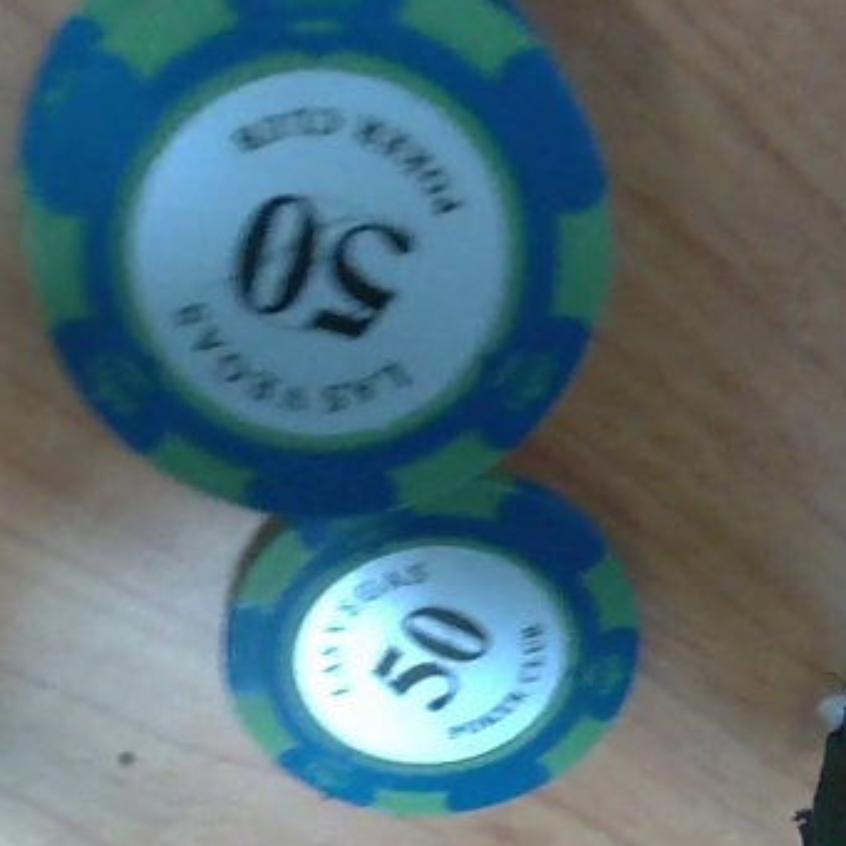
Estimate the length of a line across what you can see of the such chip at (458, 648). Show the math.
True span ≈ 3.9 cm
Edge pixels: (237, 706), (633, 604)
Span in pixels = √((633 − 237)² + (706 − 604)²) = 409 px
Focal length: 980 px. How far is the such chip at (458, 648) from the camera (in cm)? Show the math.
Depth = focal length × true span / span in pixels = 980 × 3.9 / 409 = 9.3 cm
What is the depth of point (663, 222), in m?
0.079
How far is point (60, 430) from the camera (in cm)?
8.6
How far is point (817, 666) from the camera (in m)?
0.097
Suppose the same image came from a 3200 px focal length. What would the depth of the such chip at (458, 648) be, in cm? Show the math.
Depth = focal length × true span / span in pixels = 3200 × 3.9 / 409 = 30.5 cm
